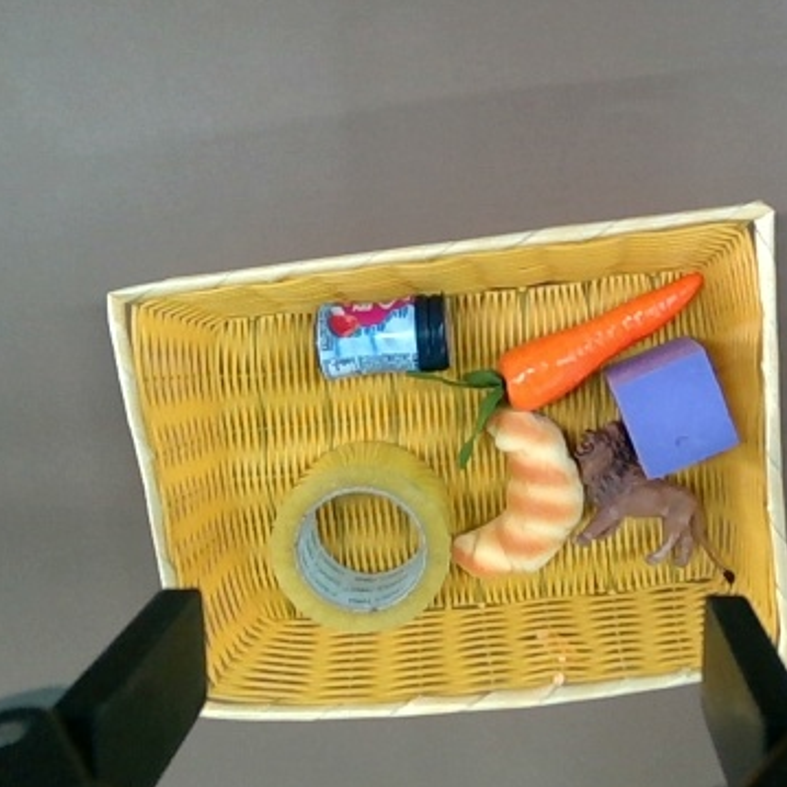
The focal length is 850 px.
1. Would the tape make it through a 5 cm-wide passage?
Nope.
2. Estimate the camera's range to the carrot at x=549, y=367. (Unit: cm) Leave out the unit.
52.4
